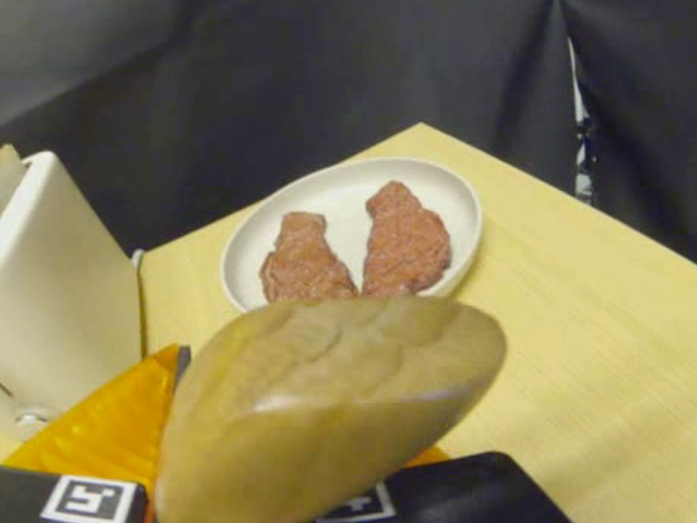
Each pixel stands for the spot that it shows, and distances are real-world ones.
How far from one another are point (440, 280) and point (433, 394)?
276 mm

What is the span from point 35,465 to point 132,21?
0.551 metres

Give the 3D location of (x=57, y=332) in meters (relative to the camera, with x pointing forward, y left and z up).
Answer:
(0.249, 0.166, -0.056)

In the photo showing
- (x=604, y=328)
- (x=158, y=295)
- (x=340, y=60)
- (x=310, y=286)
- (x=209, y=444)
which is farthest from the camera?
(x=340, y=60)

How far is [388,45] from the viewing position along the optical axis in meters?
0.593

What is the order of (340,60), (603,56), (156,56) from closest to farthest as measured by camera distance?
(156,56) → (340,60) → (603,56)

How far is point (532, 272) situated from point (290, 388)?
0.298 meters

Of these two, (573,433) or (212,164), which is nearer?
(573,433)

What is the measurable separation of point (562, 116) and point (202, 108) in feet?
2.092

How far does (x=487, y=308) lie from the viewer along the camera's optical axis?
31.2 centimetres

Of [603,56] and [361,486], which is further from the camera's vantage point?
[603,56]

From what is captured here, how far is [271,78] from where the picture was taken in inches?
21.93

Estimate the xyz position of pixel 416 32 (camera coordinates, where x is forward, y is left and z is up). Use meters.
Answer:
(0.598, -0.112, 0.345)

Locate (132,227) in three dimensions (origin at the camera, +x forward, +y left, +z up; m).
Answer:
(0.587, 0.279, 0.044)

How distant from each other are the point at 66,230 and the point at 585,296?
14.23 inches

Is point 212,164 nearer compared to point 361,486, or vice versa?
point 361,486

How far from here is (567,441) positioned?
0.221 metres

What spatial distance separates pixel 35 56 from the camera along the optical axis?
42.6cm

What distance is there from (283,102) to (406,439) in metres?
0.584

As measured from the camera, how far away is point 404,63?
615mm

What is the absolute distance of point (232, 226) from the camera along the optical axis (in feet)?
1.594

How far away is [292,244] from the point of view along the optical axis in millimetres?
408

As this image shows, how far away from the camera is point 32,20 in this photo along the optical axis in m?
0.403
